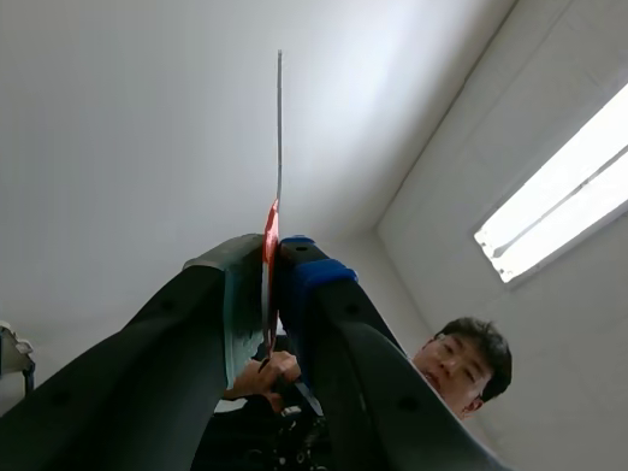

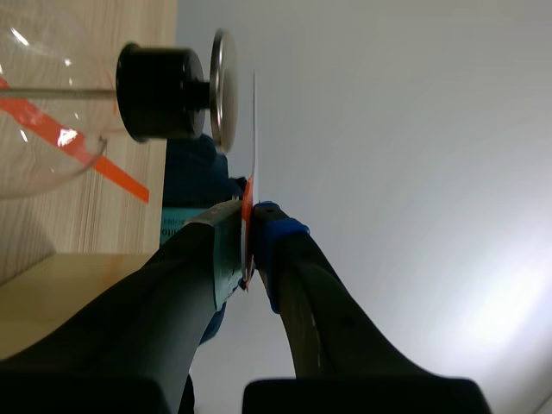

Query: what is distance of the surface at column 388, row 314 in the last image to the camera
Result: 1.50 m.
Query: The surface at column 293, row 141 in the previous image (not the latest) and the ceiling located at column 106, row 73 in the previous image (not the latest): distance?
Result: 0.75 m.
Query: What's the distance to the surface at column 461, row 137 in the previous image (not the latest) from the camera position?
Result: 2.12 m.
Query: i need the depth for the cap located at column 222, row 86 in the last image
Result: 0.13 m.
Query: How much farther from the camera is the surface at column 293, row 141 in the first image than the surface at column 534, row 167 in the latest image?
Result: 0.66 m.
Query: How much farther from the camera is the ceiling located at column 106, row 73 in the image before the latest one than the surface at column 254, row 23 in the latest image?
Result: 0.32 m.
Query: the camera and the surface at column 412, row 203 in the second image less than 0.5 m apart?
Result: No.
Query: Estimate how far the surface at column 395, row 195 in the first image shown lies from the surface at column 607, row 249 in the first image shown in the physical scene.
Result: 1.21 m.
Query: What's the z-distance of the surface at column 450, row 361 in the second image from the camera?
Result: 1.71 m.
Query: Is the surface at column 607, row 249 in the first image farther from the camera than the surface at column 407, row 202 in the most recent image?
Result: Yes.
